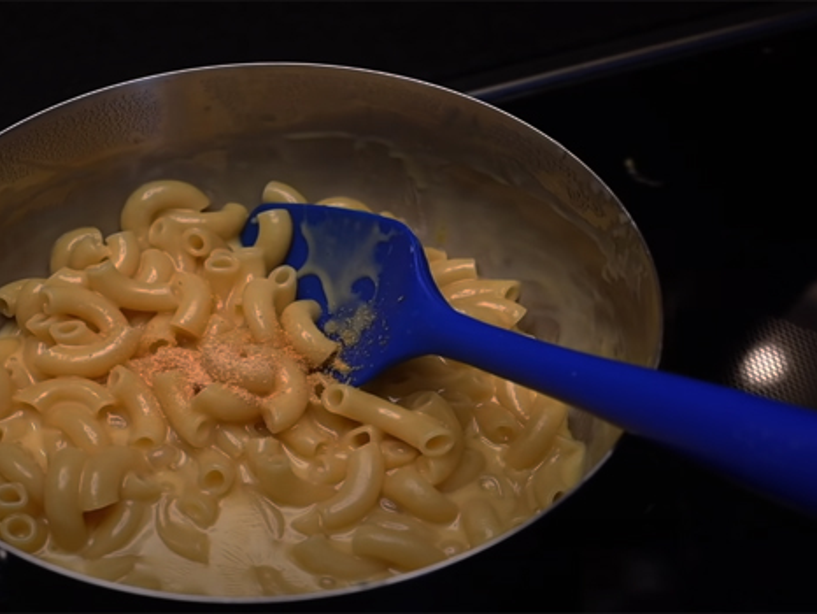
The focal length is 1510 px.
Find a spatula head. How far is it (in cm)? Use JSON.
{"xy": [360, 285], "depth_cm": 48.3}
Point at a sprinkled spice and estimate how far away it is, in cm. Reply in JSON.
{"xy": [230, 364], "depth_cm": 45.4}
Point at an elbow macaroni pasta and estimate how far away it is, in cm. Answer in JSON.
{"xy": [232, 418], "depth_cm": 45.0}
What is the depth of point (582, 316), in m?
0.49
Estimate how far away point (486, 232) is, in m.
0.52
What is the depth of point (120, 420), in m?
0.46
